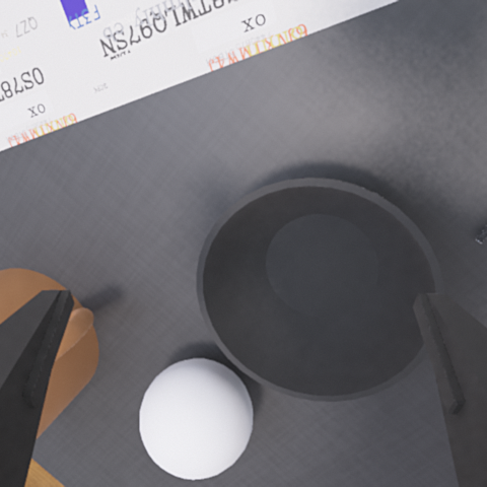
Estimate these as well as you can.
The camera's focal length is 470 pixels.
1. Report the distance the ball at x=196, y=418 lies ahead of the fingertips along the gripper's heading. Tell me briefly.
Approx. 1.2 in.
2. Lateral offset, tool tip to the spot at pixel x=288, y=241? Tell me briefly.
Approximately 0.8 in right.
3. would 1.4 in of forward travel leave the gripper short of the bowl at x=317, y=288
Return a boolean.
True
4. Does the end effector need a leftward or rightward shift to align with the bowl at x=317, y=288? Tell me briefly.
Looks like right.
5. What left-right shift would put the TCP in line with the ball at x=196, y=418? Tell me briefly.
Around 0.8 in left.
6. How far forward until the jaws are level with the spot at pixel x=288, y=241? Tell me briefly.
3.6 in or so.
